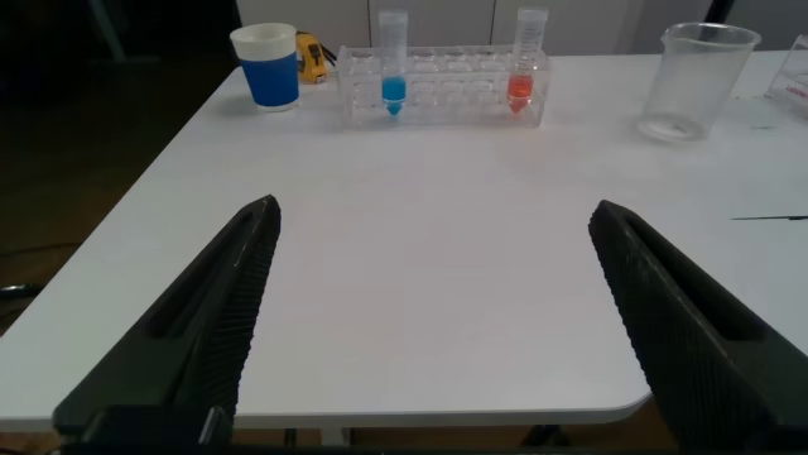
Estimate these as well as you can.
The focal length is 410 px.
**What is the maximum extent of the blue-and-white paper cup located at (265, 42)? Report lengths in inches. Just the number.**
4.2

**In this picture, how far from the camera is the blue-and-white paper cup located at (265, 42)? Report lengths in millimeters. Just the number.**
464

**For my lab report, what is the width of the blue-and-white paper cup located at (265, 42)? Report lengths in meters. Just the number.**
0.063

